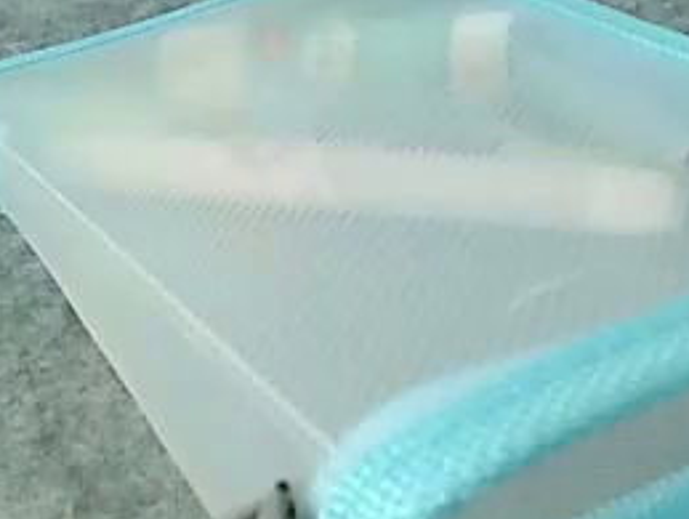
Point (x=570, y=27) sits 25.0 cm from the camera.
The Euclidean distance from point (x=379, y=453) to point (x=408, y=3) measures 17.0 cm.
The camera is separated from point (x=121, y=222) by 21.9 cm.
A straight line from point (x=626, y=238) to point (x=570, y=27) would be 7.0 cm long.
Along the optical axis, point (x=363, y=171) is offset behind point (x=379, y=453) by 10.8 cm.
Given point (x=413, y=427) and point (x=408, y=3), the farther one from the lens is point (x=408, y=3).
